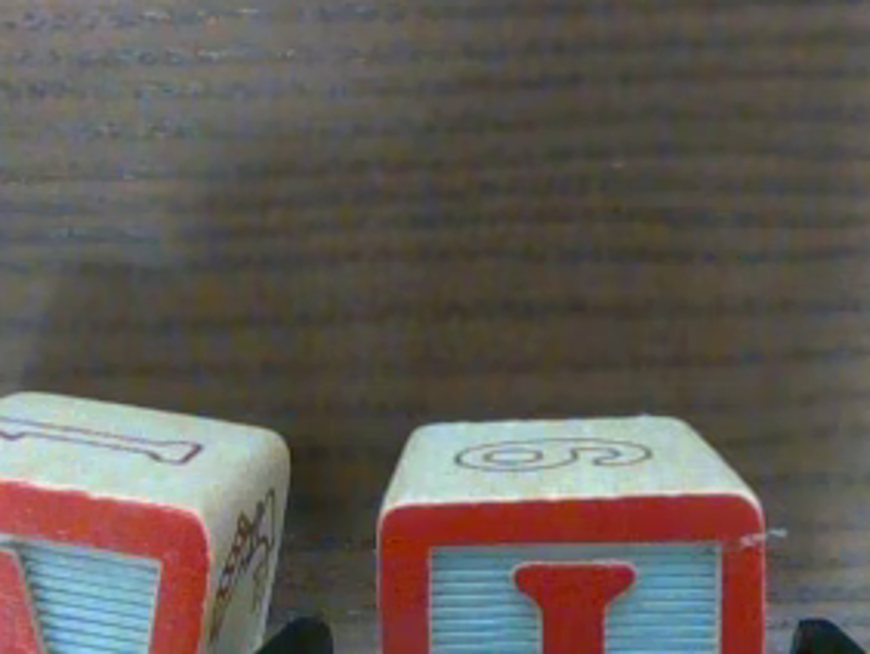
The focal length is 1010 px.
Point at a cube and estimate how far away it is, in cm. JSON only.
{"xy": [566, 525], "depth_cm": 7.7}
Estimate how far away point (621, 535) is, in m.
0.077
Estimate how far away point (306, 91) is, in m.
0.102
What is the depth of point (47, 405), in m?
0.098
